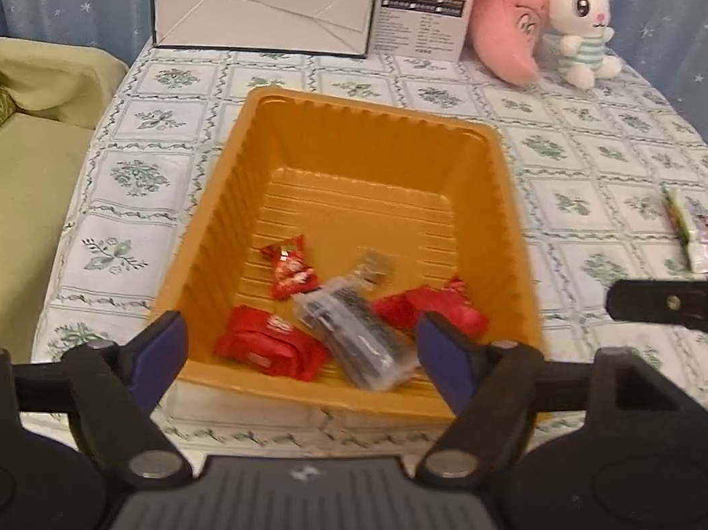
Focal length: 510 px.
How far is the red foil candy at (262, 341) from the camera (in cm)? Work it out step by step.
True size ≈ 6.1 cm
Edges: (228, 328), (323, 365)
Apparent size = √((323 - 228)² + (365 - 328)²) = 102 px
Distance = focal length × true size / apparent size = 510 × 6.1 / 102 = 30.5 cm
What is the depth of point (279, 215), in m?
0.402
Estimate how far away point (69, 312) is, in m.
0.308
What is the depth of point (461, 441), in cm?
6.6
